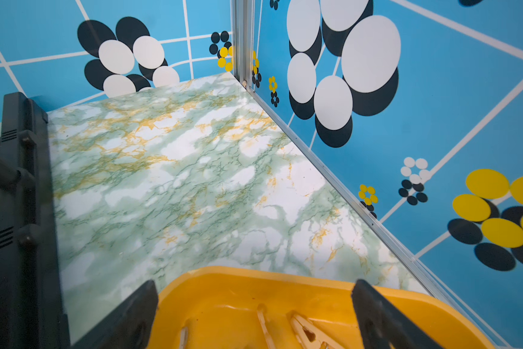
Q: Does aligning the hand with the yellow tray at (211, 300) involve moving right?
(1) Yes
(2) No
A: 2
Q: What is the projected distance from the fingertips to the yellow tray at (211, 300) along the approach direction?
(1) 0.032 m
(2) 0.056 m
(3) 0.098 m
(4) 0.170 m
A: 2
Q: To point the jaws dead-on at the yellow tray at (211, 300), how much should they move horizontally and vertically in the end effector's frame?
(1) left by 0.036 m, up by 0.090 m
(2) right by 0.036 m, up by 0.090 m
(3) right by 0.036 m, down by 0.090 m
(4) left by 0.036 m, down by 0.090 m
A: 4
